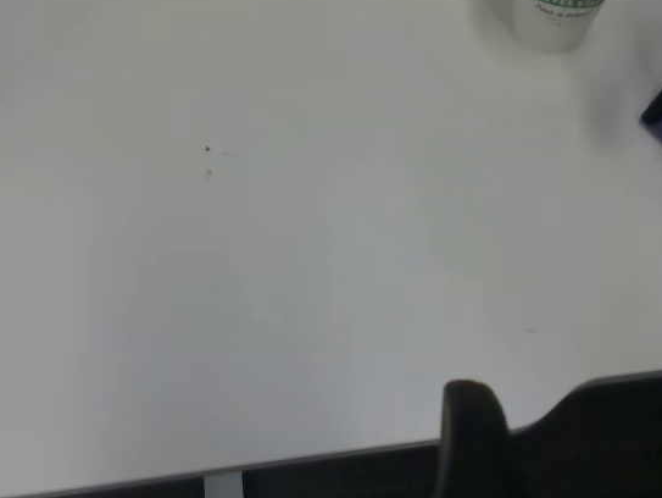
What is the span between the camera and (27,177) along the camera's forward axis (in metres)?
0.559

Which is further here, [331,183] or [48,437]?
[331,183]

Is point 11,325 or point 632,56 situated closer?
point 11,325

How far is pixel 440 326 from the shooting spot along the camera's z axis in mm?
501

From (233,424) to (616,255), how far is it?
284 millimetres

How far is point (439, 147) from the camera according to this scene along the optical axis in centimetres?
56.2

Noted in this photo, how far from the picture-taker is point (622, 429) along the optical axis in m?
1.312

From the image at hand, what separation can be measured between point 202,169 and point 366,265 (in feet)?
0.474

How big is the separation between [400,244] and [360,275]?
0.037 meters

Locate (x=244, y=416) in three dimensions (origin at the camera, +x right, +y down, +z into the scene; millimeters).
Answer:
(-55, 108, 478)

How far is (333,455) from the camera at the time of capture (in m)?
0.469

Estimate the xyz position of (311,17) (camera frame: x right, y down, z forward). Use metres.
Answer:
(-0.016, -0.189, 0.618)

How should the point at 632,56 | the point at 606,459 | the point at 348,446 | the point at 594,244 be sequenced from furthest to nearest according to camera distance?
1. the point at 606,459
2. the point at 632,56
3. the point at 594,244
4. the point at 348,446

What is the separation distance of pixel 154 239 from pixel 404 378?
20.2cm

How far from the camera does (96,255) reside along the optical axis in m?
0.529

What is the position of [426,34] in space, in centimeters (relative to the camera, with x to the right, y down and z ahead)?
(7.7, -17.3, 60.7)

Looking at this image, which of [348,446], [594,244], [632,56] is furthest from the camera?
[632,56]

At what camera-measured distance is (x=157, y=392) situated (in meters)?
0.486

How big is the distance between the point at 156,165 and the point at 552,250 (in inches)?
11.60

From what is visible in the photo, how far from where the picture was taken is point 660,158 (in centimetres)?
55.2

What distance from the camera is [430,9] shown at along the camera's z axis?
0.618m

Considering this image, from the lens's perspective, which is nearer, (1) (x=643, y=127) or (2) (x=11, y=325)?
(2) (x=11, y=325)

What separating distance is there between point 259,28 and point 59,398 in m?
0.326
